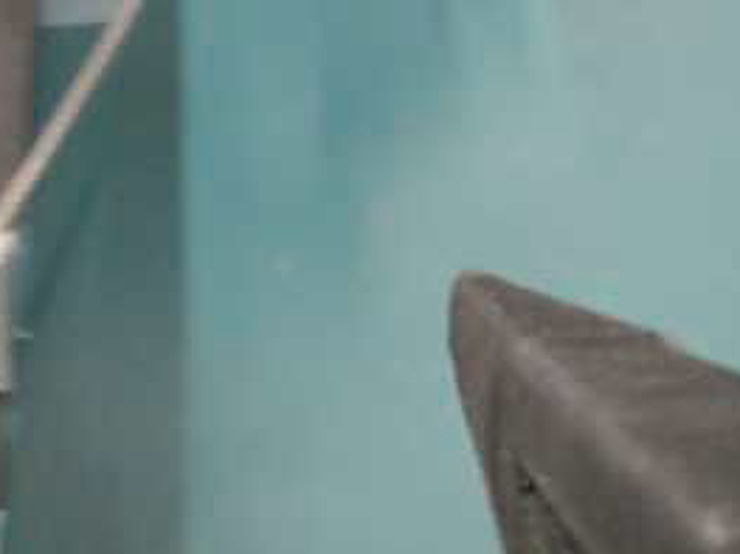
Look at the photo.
<question>nearer the camera? the spot at pixel column 119, row 307 or the spot at pixel column 547, row 369
A) the spot at pixel column 119, row 307
B) the spot at pixel column 547, row 369</question>
<answer>B</answer>
<question>What's the depth of the spot at pixel column 271, row 212 in this frame?
A) 59 cm
B) 33 cm</question>
<answer>B</answer>
<question>Which would the camera see as farther away: the spot at pixel column 626, row 130 or the spot at pixel column 23, row 133?
A) the spot at pixel column 23, row 133
B) the spot at pixel column 626, row 130</question>
<answer>B</answer>
<question>How far is the spot at pixel column 448, row 80 from me, looking through this camera?
A) 13 cm
B) 37 cm
C) 62 cm
D) 22 cm</question>
<answer>B</answer>
<question>Estimate how far from the lens the spot at pixel column 122, row 262 is.
A) 57 cm
B) 32 cm</question>
<answer>B</answer>
<question>Could you work out the distance between the spot at pixel column 119, row 307 and the spot at pixel column 626, row 130?
A) 11 cm
B) 19 cm</question>
<answer>A</answer>
<question>Say how far the spot at pixel column 271, row 212 is from the spot at pixel column 448, row 80.
A) 5 cm
B) 8 cm</question>
<answer>A</answer>
<question>How far are the spot at pixel column 122, row 262 and the spot at pixel column 547, row 369 from each other?
A) 5 cm
B) 10 cm
C) 21 cm</question>
<answer>C</answer>
